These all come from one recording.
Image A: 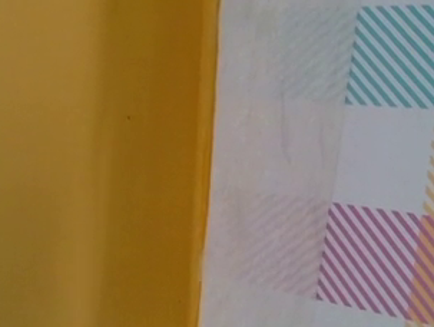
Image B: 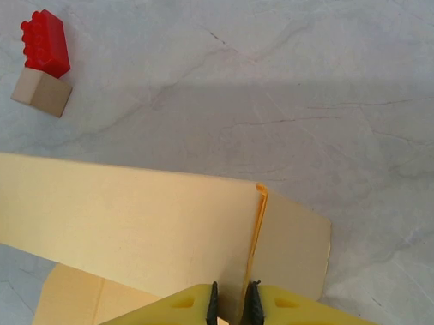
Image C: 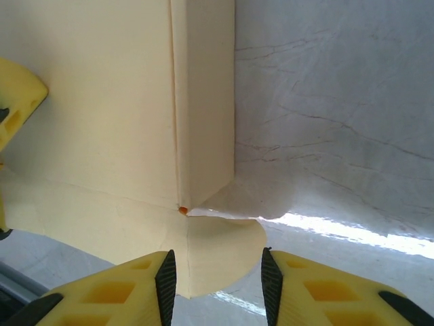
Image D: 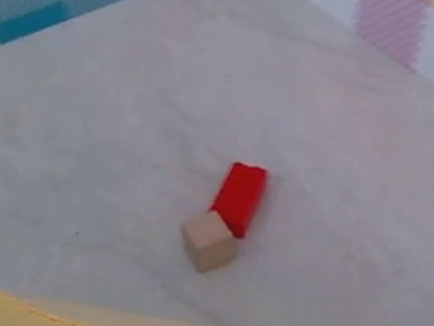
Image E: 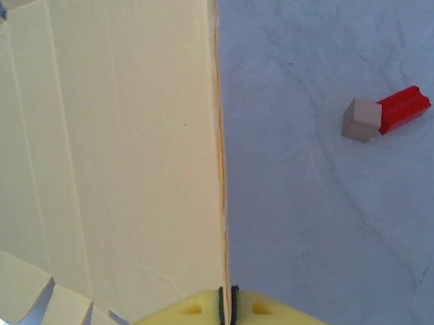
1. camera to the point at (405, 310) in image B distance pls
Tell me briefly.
Close to 15.0 cm.
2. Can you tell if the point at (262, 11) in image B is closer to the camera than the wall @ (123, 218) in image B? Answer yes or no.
No
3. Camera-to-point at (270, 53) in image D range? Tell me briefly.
I'd say 70.5 cm.
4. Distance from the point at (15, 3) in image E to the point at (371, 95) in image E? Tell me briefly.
Approximately 36.6 cm.
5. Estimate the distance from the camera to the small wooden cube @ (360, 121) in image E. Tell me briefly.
Approximately 36.8 cm.
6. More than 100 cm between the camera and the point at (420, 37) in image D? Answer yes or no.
No
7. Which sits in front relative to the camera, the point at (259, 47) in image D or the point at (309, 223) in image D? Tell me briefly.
The point at (309, 223) in image D, I think.
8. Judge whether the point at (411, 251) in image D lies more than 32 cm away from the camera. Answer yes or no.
Yes
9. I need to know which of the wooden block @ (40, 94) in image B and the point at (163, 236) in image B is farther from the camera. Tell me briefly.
The wooden block @ (40, 94) in image B is deeper.
